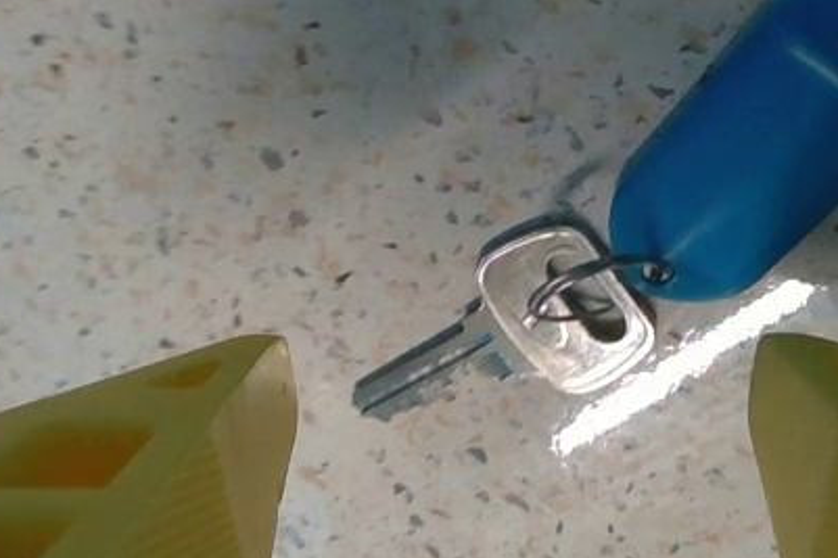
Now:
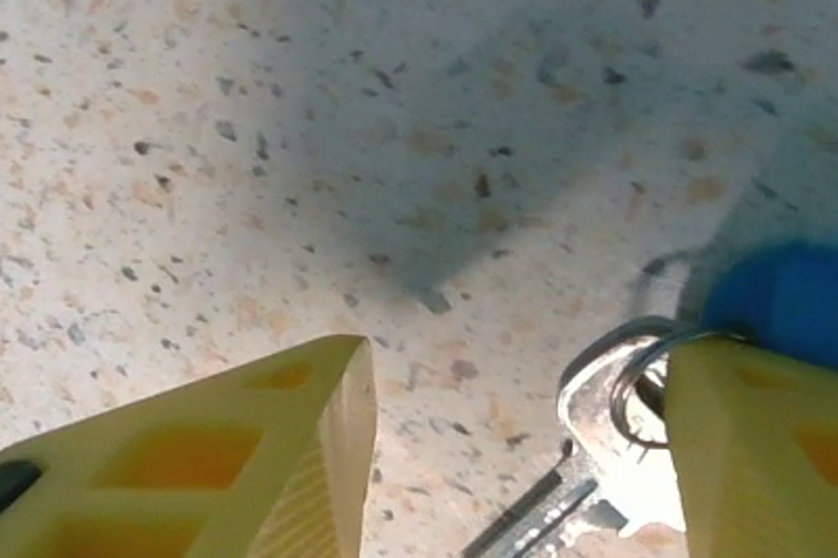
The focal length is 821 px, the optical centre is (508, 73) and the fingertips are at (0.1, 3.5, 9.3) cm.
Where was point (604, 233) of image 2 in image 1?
[394, 91]
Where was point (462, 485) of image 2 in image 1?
[304, 323]
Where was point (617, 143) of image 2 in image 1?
[397, 13]
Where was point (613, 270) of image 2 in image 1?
[403, 123]
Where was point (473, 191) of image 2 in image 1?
[293, 60]
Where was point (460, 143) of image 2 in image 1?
[281, 19]
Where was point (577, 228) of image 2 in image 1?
[374, 89]
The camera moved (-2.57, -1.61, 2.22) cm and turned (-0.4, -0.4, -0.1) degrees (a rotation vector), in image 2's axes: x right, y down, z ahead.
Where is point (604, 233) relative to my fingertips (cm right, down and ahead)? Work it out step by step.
In image 1: (394, 91)
Lens distortion: small
Without the rotation = (394, 91) rotated by (0.4, 0.4, 0.1) degrees = (400, 85)
Disparity in x = 400 - 604 = -204 px
Pixels from centre = 400 - 508 = -108 px
Depth = (focal length · move right - pixels from centre · move ahead) / disparity = (821 · (-2.57) - (-108) · 2.22) / (-204) = (-2109.97 - (-239.76)) / (-204) = -1870.21 / (-204) = 9.2 cm
Right of the camera = (x - centre x) · depth / focal length = (604 - 508) · 9.2 / 821 = 1.1 cm
Down from the camera = (y - centre y) · depth / focal length = (233 - 73) · 9.2 / 821 = 1.8 cm
Offset = (right, down, depth) - fingertips = (1.1, 1.8, 9.2) - (0.1, 3.5, 9.3) = (1.0, -1.7, -0.1) cm
Is that point where the fingertips would close? maybe
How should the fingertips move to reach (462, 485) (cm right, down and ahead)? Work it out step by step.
In image 1: (304, 323)
Lens distortion: small
Without the rotation = (304, 323) rotated by (0.4, 0.4, 0.1) degrees = (310, 316)
Disparity in y = 316 - 485 = -169 px
Pixels from centre = 316 - 73 = 243 px
Depth = (focal length · move down - pixels from centre · move ahead) / disparity = (821 · (-1.61) - 243 · 2.22) / (-169) = (-1321.81 - 539.46) / (-169) = -1861.27 / (-169) = 11.0 cm
Right of the camera = (x - centre x) · depth / focal length = (462 - 508) · 11.0 / 821 = -0.6 cm
Down from the camera = (y - centre y) · depth / focal length = (485 - 73) · 11.0 / 821 = 5.5 cm
Offset = (right, down, depth) - fingertips = (-0.6, 5.5, 11.0) - (0.1, 3.5, 9.3) = (-0.7, 2.0, 1.7) cm
Is that point where the fingertips would close? no
